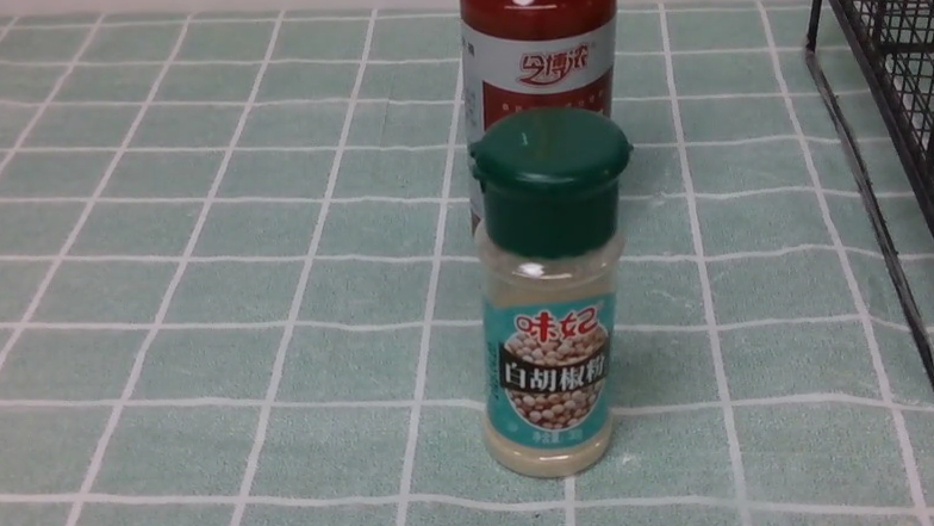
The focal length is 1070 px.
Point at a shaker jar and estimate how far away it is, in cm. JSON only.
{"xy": [552, 152], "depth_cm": 25.2}
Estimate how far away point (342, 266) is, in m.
0.396
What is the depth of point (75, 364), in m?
0.363
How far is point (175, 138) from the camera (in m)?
0.473
